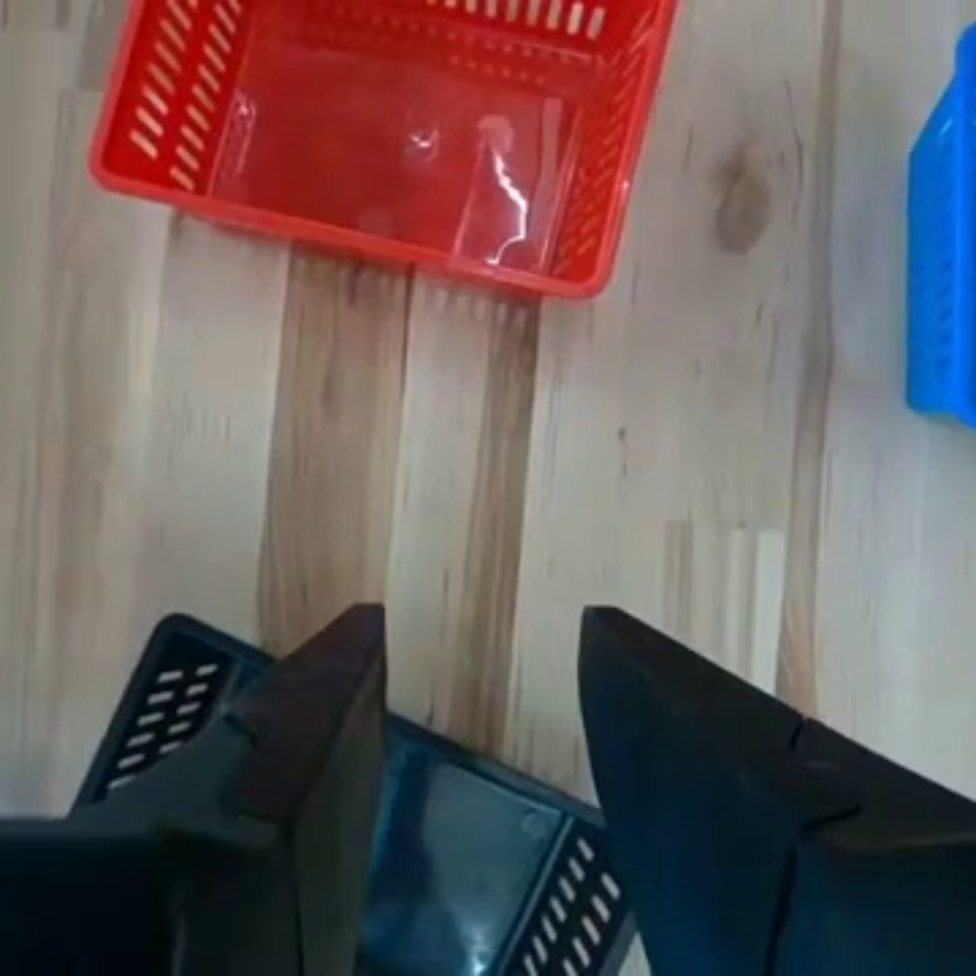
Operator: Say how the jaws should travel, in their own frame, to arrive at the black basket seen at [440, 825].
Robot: 0.1 inches to the left, then 6.0 inches down, then 5.7 inches forward
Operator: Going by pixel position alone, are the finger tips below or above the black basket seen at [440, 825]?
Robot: above
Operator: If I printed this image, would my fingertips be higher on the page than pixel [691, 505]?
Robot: no
